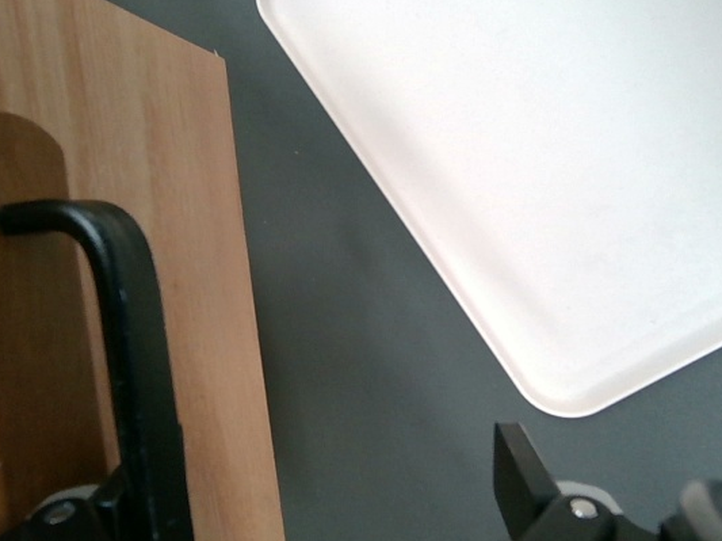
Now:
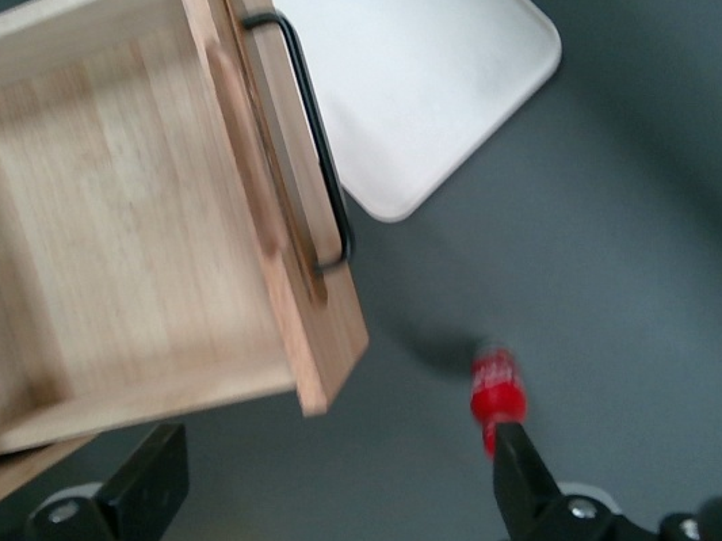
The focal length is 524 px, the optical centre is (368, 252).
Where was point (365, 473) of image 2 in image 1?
out of view
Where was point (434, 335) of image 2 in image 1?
out of view
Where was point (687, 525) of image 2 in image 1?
on the gripper
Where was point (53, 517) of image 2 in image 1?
on the gripper
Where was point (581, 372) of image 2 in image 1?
out of view
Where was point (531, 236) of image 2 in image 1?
out of view
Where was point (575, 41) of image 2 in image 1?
out of view
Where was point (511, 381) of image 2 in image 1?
out of view
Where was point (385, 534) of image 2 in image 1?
out of view
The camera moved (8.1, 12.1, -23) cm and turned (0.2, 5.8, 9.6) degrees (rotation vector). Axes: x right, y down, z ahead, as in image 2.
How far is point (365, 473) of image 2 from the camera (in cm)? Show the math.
Match in image 1: out of view, so can't triangulate
Depth by eye ≈ 64.2 cm
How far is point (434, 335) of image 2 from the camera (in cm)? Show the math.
Match in image 1: out of view, so can't triangulate
Depth by eye ≈ 59.9 cm
